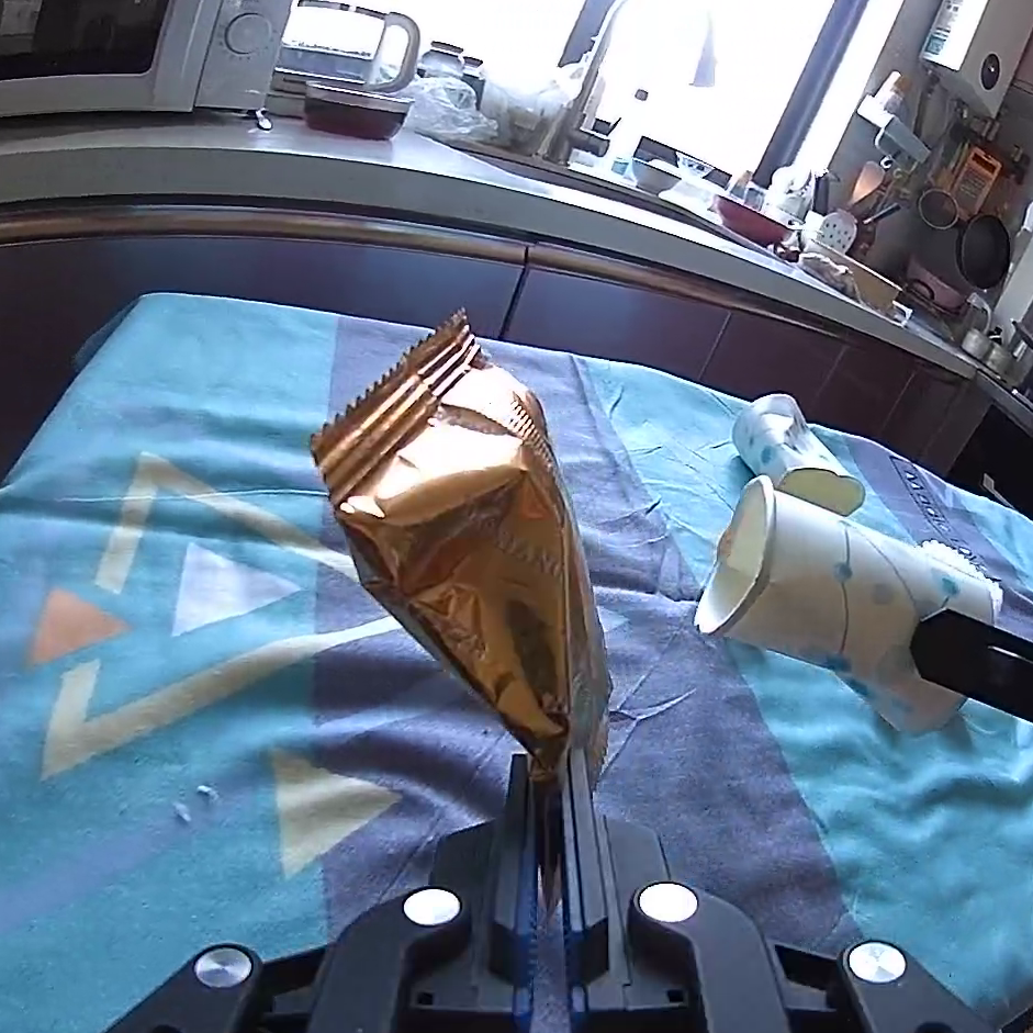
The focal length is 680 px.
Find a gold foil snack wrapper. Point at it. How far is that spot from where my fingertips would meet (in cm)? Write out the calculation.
Where the fingertips would meet: at (541, 774), depth ~ 13.1 cm
Gold foil snack wrapper: at (449, 500), depth ~ 9.2 cm
Ahead = object depth - fingertip depth = 9.2 - 13.1 = -3.9 cm
Right of the fingertips ~ -1.3 cm
Down from the fingertips ~ -4.8 cm
Distance = sqrt(ahead**2 + right**2 + down**2) = sqrt((-3.9)**2 + (-1.3)**2 + (-4.8)**2) = 6.3 cm
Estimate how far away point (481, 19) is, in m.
0.90
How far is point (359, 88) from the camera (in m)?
0.71
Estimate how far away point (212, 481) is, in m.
0.24
